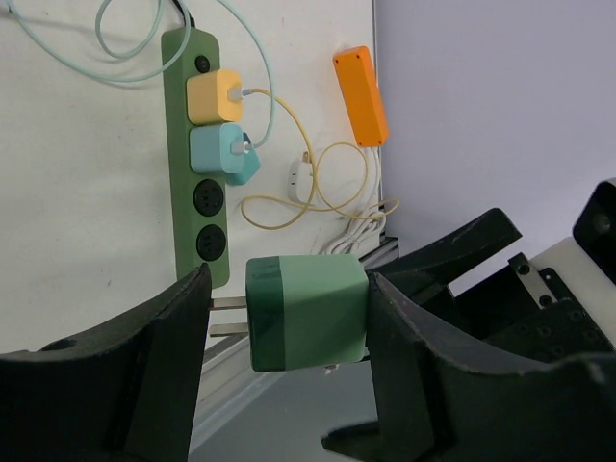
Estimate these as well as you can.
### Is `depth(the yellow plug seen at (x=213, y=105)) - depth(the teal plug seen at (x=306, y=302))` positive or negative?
Positive

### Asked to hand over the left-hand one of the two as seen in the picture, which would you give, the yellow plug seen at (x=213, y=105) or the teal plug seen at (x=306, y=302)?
The yellow plug

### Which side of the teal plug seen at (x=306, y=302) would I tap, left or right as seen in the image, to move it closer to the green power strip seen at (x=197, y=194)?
Right

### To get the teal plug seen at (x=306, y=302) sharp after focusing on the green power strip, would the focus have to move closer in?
Yes

